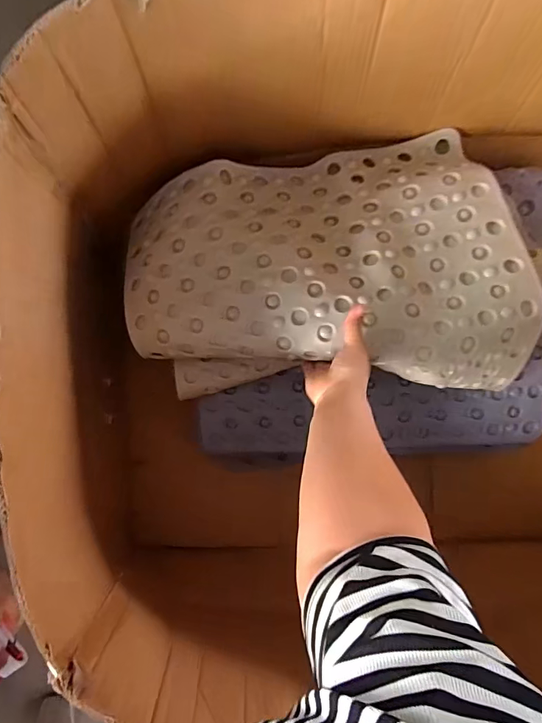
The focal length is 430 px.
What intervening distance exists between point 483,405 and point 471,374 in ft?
0.47

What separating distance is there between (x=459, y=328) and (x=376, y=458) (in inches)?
10.38

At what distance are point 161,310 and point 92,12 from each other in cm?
32.0

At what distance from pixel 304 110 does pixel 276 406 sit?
43.7 cm

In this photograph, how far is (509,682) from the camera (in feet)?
0.69

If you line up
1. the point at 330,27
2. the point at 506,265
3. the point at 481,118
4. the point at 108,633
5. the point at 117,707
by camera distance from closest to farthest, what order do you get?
1. the point at 117,707
2. the point at 108,633
3. the point at 330,27
4. the point at 506,265
5. the point at 481,118

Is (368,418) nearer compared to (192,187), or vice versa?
(368,418)

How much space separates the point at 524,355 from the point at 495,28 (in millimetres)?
390

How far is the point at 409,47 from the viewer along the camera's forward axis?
24.00 inches

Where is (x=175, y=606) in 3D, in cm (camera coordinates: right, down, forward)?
(-16.7, 43.0, 69.2)

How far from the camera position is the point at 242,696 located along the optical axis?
520mm

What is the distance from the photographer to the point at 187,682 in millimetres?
515

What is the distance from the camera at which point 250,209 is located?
0.68m

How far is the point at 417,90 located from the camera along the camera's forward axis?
0.68 metres

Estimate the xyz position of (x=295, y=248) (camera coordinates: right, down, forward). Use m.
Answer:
(0.031, -0.151, 0.647)

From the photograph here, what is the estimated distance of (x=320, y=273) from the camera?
62.9cm

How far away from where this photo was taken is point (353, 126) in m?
0.74

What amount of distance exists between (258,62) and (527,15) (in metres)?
0.30

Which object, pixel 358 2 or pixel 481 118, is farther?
pixel 481 118

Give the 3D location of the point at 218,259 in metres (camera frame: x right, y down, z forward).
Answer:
(-0.078, -0.138, 0.644)

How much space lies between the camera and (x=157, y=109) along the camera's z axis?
63.5cm

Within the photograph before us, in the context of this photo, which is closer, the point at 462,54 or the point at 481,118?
the point at 462,54

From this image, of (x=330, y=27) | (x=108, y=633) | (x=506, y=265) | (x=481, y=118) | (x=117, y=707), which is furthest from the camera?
(x=481, y=118)
